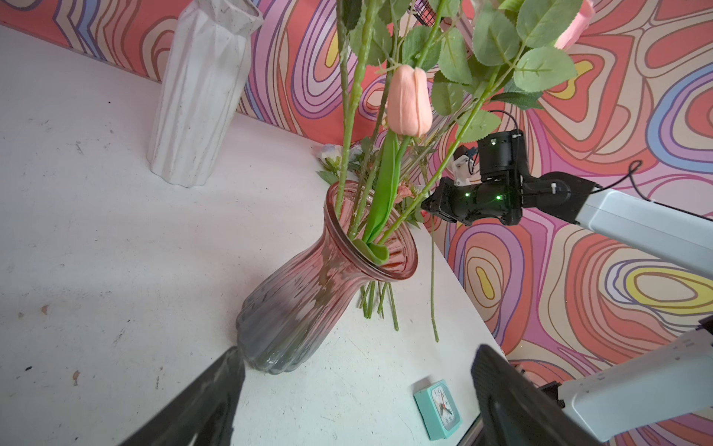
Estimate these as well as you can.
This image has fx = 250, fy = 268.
Input: To shift the view from the white vase toward the teal clock, should the camera pan right or left?
Output: right
Input: If a pointer landed on the white vase when it was meant for the teal clock, which direction would correct it, right or left?
Output: right
Input: Measuring distance in pixels from the image's bottom edge, which of the white vase or the teal clock is farther?
Output: the white vase
